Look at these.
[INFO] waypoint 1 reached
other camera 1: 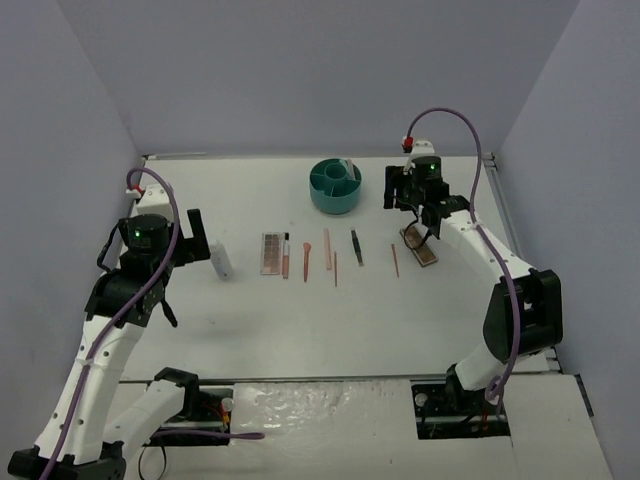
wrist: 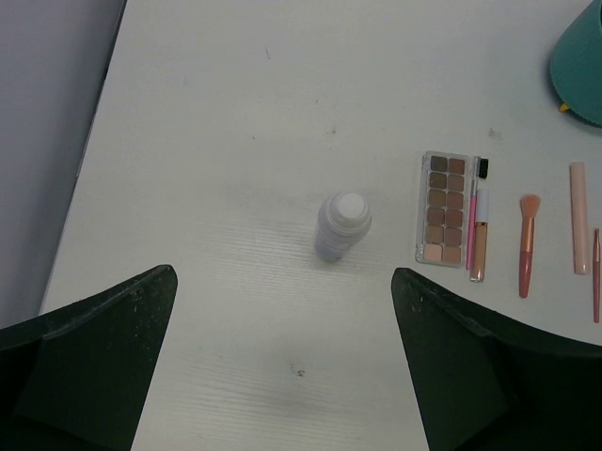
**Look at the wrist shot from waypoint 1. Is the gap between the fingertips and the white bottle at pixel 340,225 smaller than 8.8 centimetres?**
no

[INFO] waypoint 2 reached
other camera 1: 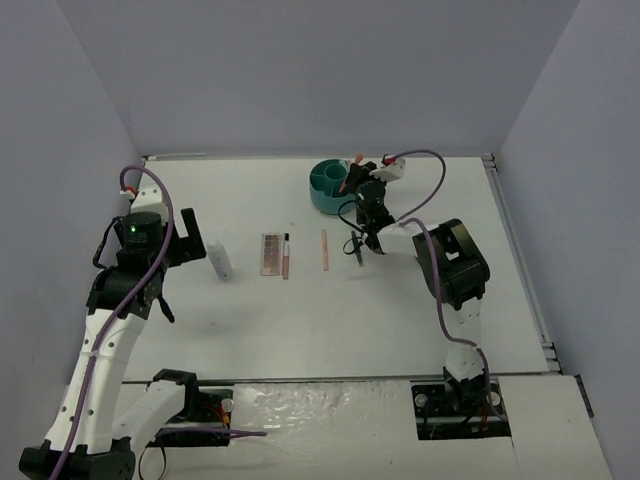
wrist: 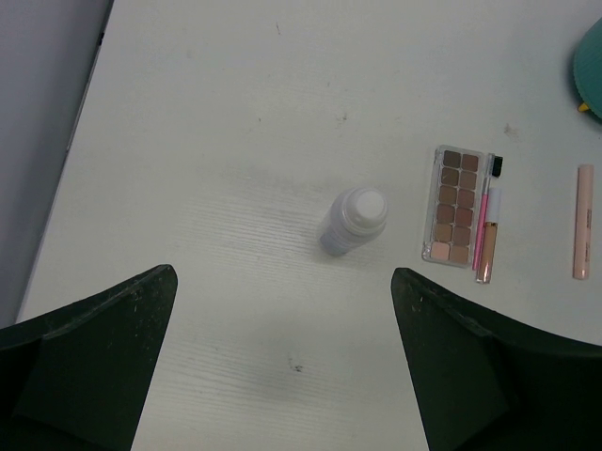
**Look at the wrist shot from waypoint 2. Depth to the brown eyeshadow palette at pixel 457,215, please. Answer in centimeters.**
Roughly 39.9 centimetres from the viewpoint.

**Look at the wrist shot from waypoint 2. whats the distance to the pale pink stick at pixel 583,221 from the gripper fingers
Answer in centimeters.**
About 41.4 centimetres straight-line.

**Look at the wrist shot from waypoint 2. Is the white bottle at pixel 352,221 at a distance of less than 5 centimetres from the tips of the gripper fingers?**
no

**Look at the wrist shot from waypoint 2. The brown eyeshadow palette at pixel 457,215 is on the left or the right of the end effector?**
Hmm, right.

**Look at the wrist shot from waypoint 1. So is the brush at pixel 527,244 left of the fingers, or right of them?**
Hmm, right.

